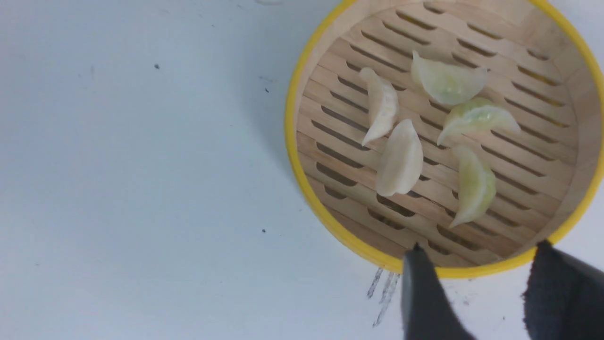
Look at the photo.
- How far does the camera sit from the spot at pixel (x=516, y=244)?
- 30.9cm
- Report the depth value at the spot at pixel (x=1, y=298).
- 37.3cm
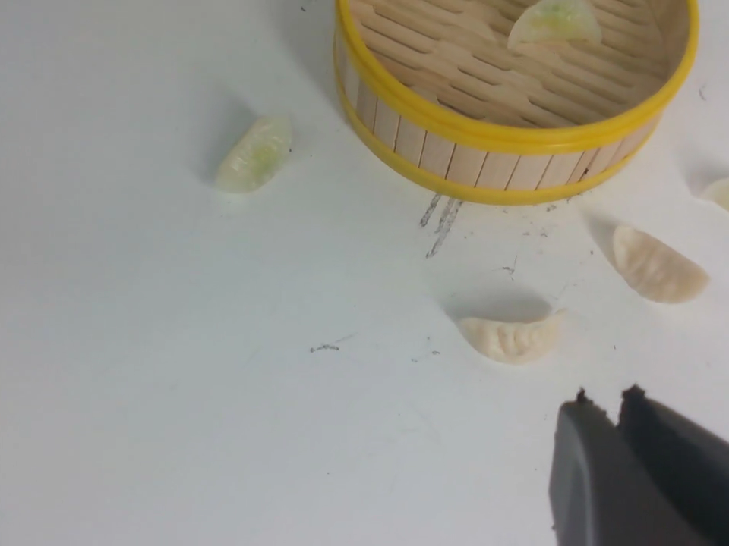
- How far does the camera sit from the spot at pixel (x=406, y=61)?
- 45.2cm
- Report the depth value at the spot at pixel (x=341, y=180).
- 44.2cm
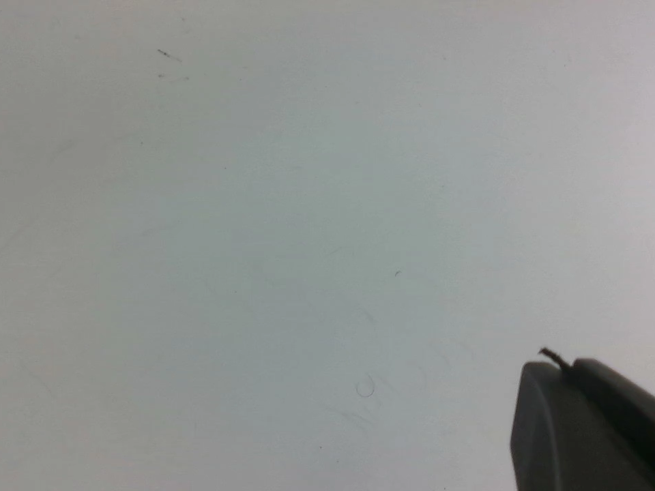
- How far does the camera sit from the spot at pixel (x=318, y=54)?
- 35.8cm
- Report the depth value at the spot at pixel (x=383, y=92).
- 35.8cm
